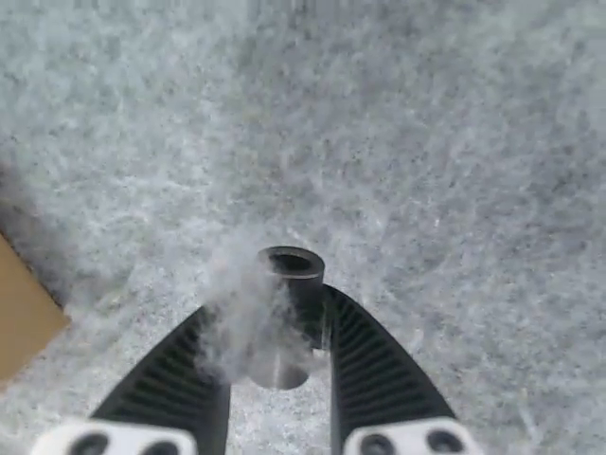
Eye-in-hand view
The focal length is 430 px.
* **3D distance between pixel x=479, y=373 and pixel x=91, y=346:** 14.9 cm
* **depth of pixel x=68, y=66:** 14.1 cm
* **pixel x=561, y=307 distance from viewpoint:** 14.5 cm
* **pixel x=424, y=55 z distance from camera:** 12.9 cm
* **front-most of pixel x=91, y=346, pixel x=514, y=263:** pixel x=514, y=263
